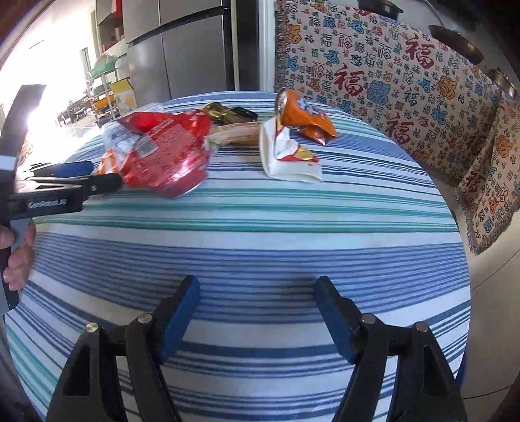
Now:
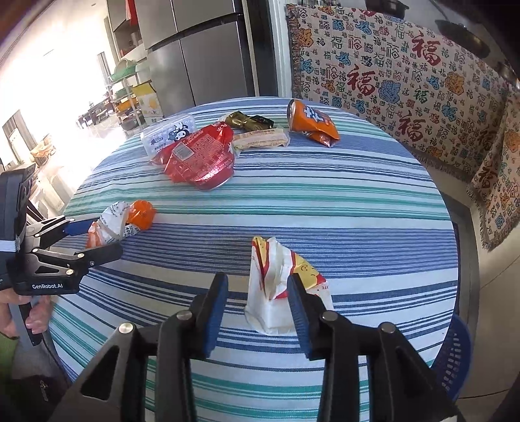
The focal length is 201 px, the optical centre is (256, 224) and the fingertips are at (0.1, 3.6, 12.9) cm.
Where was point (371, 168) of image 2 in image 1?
[373, 172]
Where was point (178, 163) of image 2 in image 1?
[137, 160]
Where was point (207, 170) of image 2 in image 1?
[171, 171]
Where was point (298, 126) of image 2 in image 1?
[288, 119]
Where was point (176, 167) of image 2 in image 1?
[135, 165]
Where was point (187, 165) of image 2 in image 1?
[147, 164]
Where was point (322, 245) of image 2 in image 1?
[328, 271]
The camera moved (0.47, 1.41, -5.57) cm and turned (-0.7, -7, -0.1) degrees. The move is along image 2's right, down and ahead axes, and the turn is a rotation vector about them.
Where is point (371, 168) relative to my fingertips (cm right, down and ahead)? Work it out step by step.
In image 1: (373, 172)
Lens distortion: large, but it has little effect on this depth
Without the rotation = (373, 172) rotated by (0.7, 7, 0.1) degrees = (409, 165)
Disparity in x = 409 - 371 = 38 px
Pixels from centre = 409 - 256 = 153 px
Depth = (focal length * move right - pixels from centre * move ahead) / disparity = (201 * 0.47 - 153 * (-5.57)) / 38 = (94.47 - (-852.21)) / 38 = 946.68 / 38 = 24.9 cm
Right of the camera: about 16.6 cm
Down from the camera: about -8.1 cm
Offset = (right, down, depth) - fingertips = (16.6, -8.1, 24.9) - (0.1, 3.6, 12.9) = (16.5, -11.7, 12.0) cm
Would closing now pinch that exact spot? no
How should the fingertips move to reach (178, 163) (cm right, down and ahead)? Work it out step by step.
In image 1: (137, 160)
Lens distortion: too large to triangulate
Depth by eye: about 22.7 cm
Right of the camera: about -9.7 cm
Down from the camera: about -7.6 cm
Offset = (right, down, depth) - fingertips = (-9.7, -7.6, 22.7) - (0.1, 3.6, 12.9) = (-9.8, -11.2, 9.8) cm
Would closing now pinch that exact spot? no
